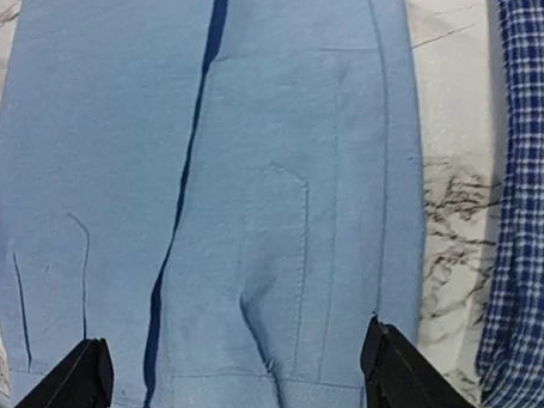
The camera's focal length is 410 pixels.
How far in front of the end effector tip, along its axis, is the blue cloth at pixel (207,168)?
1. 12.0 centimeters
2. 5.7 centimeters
1
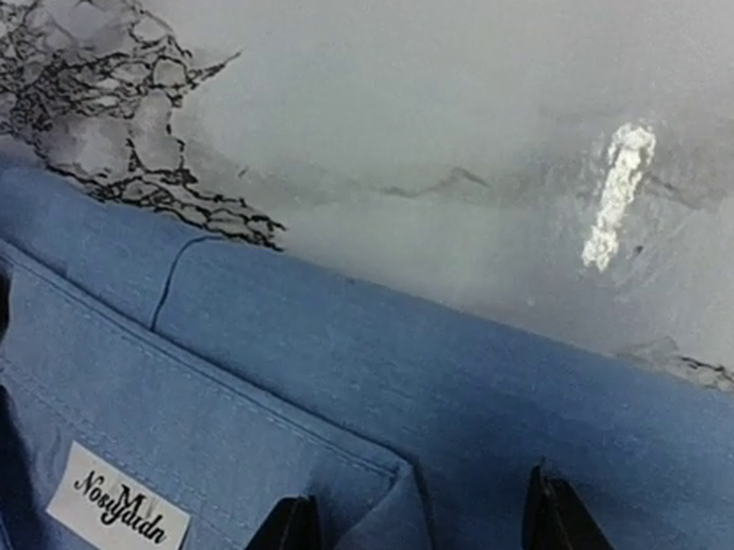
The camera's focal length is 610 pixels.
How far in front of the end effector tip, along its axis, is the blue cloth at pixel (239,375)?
2.4 centimeters
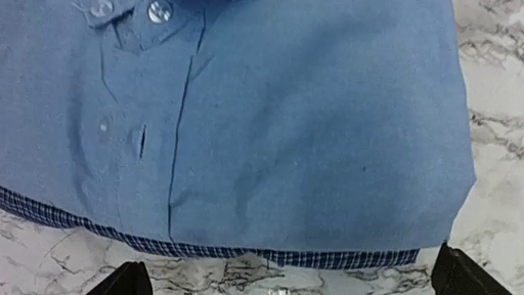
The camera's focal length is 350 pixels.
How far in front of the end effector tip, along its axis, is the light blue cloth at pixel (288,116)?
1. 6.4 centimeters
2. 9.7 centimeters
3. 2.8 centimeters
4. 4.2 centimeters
1
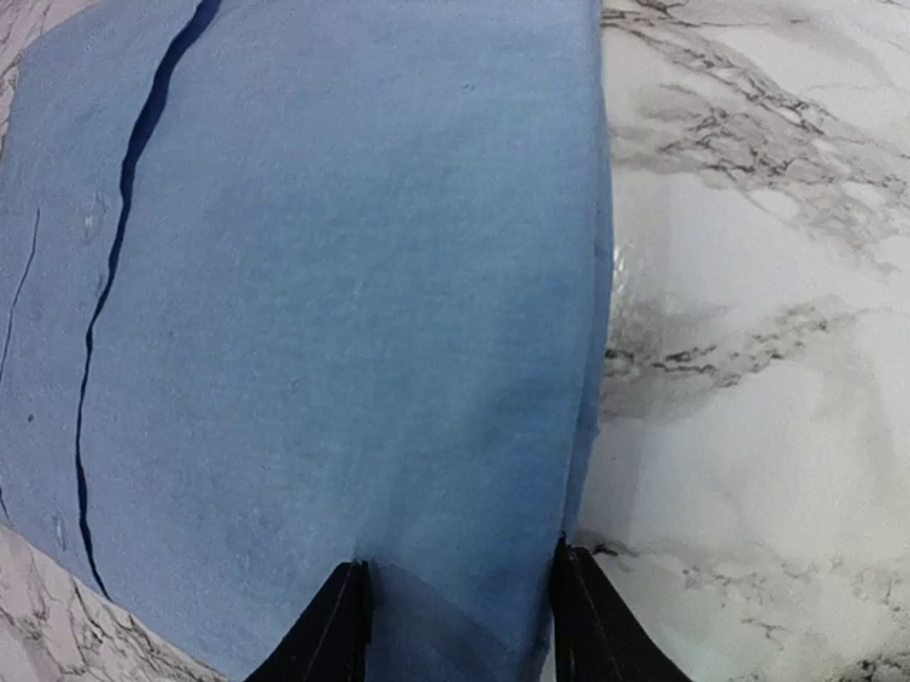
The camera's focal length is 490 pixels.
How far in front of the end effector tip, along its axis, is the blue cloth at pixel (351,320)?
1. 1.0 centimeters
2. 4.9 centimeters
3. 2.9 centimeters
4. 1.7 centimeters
2
